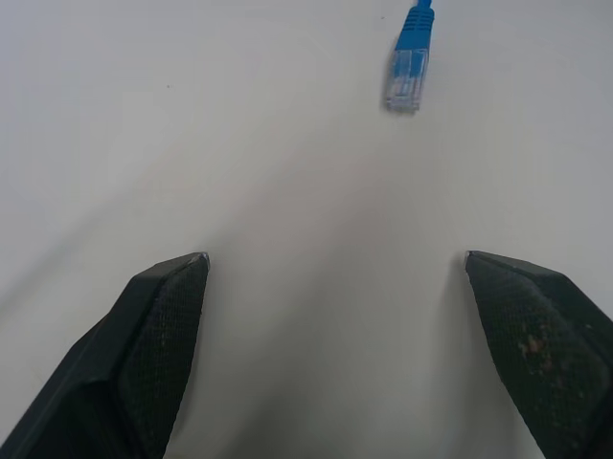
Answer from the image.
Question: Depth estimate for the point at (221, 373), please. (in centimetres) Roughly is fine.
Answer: 9 cm

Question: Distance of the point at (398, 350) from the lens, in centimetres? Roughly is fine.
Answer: 9 cm

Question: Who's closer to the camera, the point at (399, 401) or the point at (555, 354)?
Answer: The point at (555, 354)

